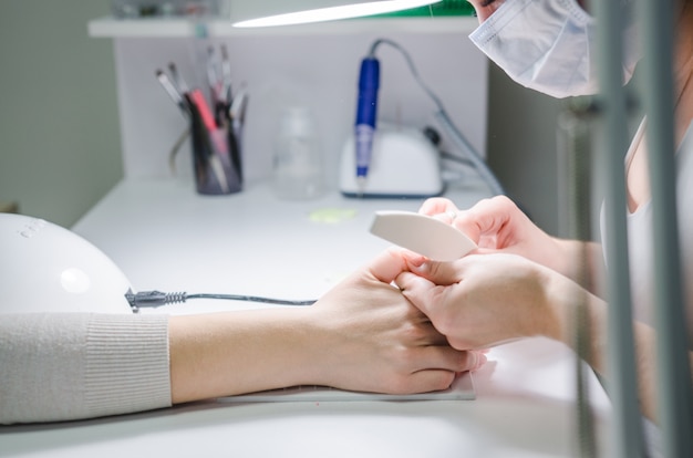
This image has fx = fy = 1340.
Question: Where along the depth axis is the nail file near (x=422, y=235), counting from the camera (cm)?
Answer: 112.9

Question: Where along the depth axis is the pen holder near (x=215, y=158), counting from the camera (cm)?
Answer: 167.1

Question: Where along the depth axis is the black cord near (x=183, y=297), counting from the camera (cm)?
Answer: 127.0

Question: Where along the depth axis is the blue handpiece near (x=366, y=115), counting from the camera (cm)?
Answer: 166.1

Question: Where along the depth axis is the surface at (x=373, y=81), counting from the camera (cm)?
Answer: 167.3

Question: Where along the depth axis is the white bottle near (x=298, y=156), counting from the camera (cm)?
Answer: 167.8

